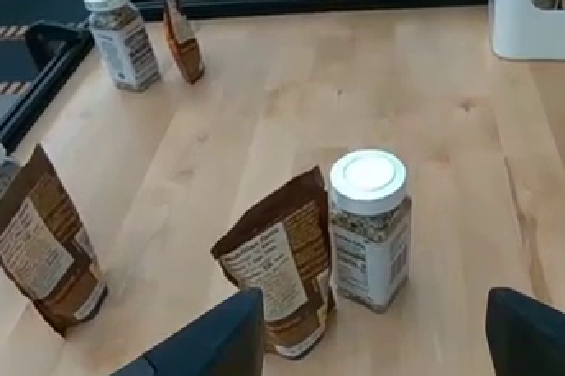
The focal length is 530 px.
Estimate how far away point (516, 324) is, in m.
0.091
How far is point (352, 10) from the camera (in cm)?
68.6
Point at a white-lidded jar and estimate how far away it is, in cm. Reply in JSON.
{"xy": [372, 204], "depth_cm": 29.8}
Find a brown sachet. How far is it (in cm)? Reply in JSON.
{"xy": [273, 248], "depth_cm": 29.6}
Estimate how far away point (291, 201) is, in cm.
29.3
